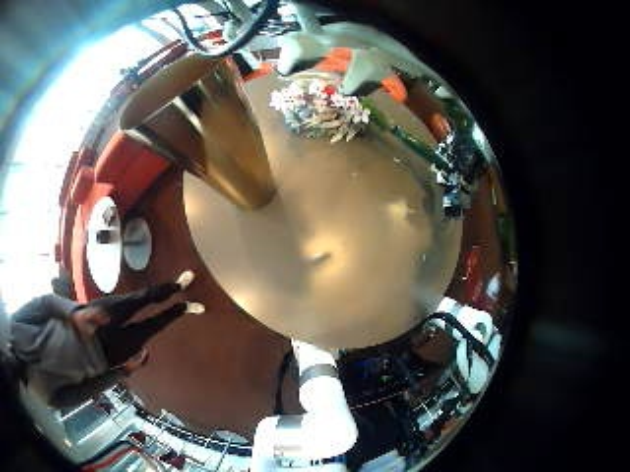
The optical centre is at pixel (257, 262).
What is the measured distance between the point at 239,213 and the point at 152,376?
272.6cm

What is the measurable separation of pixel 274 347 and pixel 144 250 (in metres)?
1.599

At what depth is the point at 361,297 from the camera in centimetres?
28.1

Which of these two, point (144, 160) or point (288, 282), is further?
point (144, 160)

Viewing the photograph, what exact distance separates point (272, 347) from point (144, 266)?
1499mm

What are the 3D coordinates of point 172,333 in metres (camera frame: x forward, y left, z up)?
(1.353, 0.889, -0.770)

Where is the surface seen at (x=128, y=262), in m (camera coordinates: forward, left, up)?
(1.377, 1.464, -0.009)

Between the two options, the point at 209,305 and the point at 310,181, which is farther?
the point at 209,305

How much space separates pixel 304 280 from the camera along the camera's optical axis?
1.005 feet

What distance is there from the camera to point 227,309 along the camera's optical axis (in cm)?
120.6

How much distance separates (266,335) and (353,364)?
2.754 ft

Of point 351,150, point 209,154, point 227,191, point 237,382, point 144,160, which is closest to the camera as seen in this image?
point 209,154

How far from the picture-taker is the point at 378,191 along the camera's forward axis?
0.246 metres

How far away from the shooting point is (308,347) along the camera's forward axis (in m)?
0.334

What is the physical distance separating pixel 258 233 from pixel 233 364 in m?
1.392

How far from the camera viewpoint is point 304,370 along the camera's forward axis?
0.276m

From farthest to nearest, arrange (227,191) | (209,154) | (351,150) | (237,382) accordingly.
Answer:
1. (237,382)
2. (351,150)
3. (227,191)
4. (209,154)

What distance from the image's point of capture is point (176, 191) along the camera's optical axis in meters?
1.258

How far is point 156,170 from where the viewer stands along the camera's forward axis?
3.600ft

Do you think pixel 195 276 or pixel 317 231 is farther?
pixel 195 276

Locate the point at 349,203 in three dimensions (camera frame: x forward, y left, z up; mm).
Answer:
(268, -200, 125)

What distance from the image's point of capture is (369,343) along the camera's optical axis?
0.923ft

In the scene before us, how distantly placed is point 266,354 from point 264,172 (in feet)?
4.365
